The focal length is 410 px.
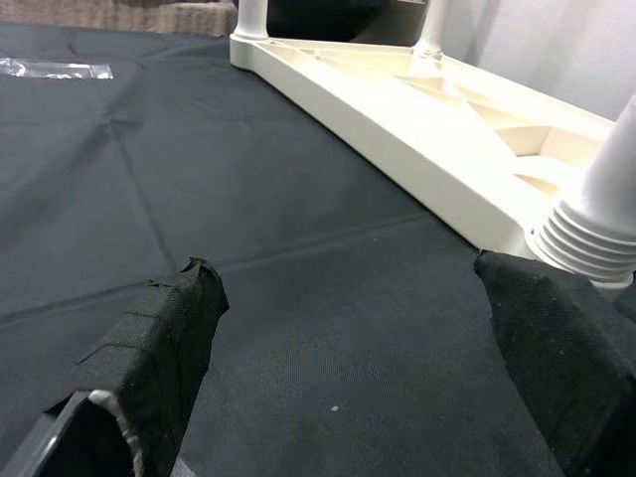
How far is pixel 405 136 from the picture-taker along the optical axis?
12.91 inches

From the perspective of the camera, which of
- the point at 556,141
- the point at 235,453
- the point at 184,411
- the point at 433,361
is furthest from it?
the point at 556,141

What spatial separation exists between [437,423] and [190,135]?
0.934 feet

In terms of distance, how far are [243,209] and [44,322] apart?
12.7cm

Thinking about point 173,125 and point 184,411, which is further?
point 173,125

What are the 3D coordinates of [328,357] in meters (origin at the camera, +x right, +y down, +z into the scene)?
(0.004, 0.052, 0.179)

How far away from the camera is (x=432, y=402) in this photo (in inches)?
6.63

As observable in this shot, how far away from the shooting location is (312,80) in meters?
0.419

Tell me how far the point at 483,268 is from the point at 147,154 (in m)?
0.270

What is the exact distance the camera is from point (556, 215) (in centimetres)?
21.3

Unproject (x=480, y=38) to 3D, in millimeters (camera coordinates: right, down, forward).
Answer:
(308, -389, 772)

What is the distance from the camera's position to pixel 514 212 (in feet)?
0.831

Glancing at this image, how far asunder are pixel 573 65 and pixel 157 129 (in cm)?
65.8

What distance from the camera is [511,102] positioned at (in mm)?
551

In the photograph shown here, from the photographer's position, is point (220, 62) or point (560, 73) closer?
point (220, 62)

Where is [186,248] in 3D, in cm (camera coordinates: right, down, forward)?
(-7.3, 0.5, 22.1)

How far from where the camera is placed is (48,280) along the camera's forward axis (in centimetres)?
18.6

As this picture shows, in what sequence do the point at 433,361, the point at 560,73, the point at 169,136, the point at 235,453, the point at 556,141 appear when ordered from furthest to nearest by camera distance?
1. the point at 560,73
2. the point at 556,141
3. the point at 169,136
4. the point at 433,361
5. the point at 235,453

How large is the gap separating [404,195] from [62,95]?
0.316 metres

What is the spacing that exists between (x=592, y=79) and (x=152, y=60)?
0.651 meters

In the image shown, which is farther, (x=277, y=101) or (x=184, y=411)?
(x=277, y=101)

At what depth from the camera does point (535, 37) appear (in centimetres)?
69.1

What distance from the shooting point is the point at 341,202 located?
0.962 ft
